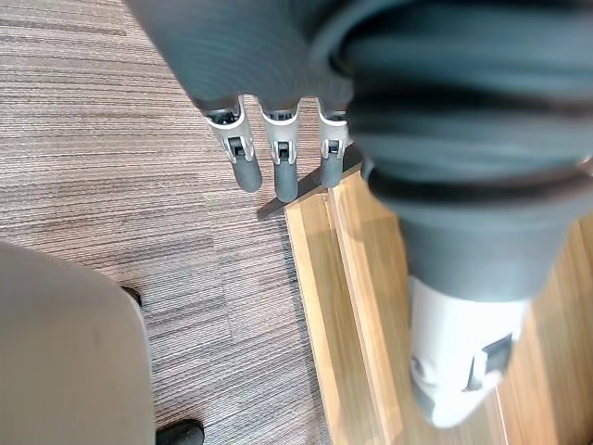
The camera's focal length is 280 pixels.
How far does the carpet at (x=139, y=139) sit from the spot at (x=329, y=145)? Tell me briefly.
Somewhere around 0.487 m.

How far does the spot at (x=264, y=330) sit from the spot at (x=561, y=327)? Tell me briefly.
Somewhere around 0.469 m.

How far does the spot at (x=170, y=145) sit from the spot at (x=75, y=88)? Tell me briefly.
Somewhere around 0.169 m.

